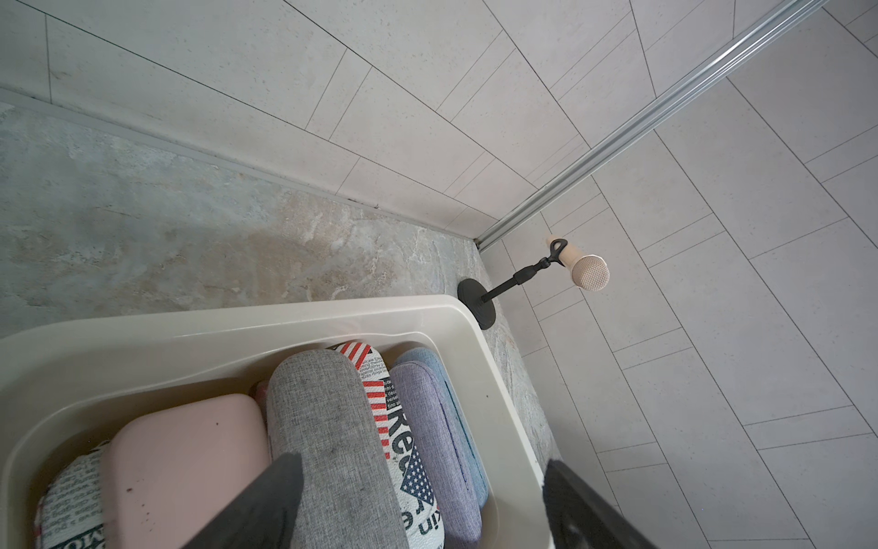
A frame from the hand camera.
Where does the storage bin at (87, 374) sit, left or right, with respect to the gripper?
Left, I think.

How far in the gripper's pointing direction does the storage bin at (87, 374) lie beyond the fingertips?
About 37 mm.

